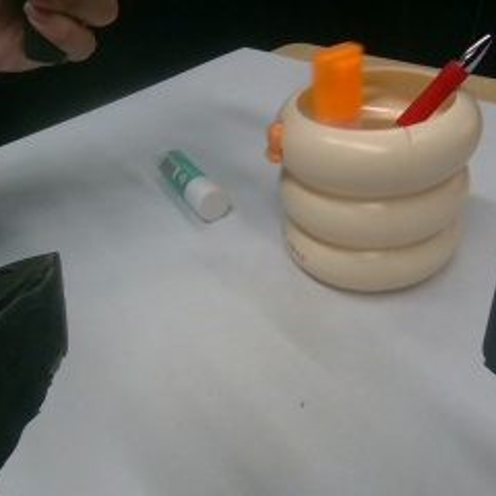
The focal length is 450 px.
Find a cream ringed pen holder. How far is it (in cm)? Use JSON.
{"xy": [373, 182], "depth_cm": 20.2}
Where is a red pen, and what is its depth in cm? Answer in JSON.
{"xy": [455, 71], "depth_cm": 20.9}
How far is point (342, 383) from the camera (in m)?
0.217
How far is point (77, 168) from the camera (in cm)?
43.5
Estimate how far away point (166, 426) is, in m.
0.214
